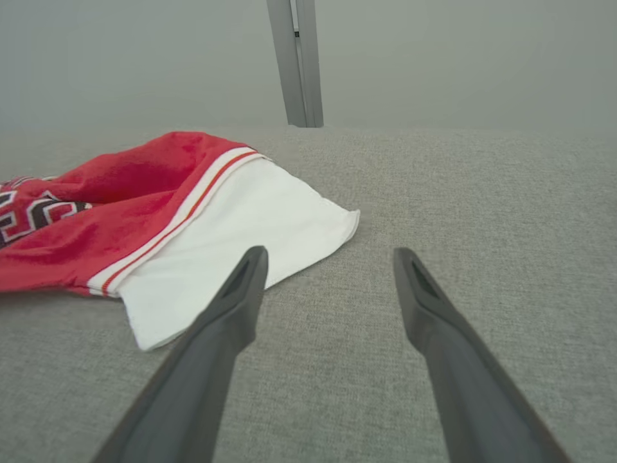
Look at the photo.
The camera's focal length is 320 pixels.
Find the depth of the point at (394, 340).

In this image, the depth of the point at (394, 340) is roughly 14.7 centimeters.

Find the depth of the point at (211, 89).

In this image, the depth of the point at (211, 89) is roughly 63.3 centimeters.

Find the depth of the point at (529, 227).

In this image, the depth of the point at (529, 227) is roughly 18.9 centimeters.

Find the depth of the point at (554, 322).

In this image, the depth of the point at (554, 322) is roughly 14.3 centimeters.

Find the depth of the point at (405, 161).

In this image, the depth of the point at (405, 161) is roughly 26.4 centimeters.

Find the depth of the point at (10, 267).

In this image, the depth of the point at (10, 267) is roughly 18.5 centimeters.

